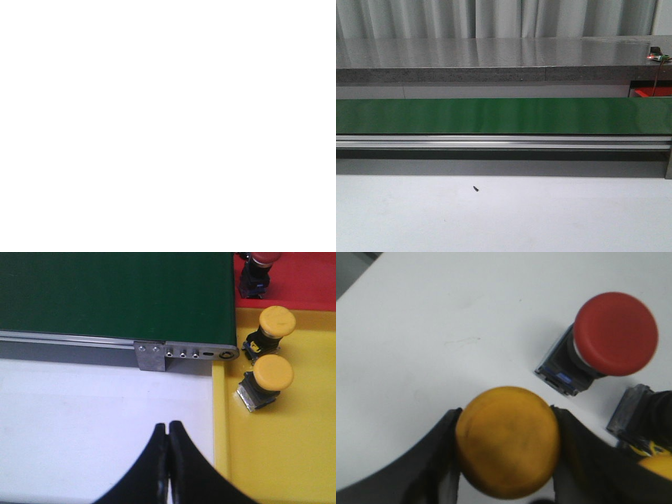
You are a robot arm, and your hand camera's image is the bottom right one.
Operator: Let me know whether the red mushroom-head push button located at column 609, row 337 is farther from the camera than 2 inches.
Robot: Yep
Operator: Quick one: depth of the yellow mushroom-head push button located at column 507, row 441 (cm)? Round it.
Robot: The yellow mushroom-head push button located at column 507, row 441 has a depth from the camera of 10 centimeters.
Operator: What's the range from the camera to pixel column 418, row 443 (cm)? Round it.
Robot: The z-distance from the camera to pixel column 418, row 443 is 9 centimeters.
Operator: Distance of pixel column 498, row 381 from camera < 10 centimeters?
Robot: Nope
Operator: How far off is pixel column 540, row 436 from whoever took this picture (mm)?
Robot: Pixel column 540, row 436 is at a depth of 102 millimeters.
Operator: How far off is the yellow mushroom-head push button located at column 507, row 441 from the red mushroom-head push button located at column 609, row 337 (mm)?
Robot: distance from the red mushroom-head push button located at column 609, row 337 to the yellow mushroom-head push button located at column 507, row 441 is roughly 63 millimeters
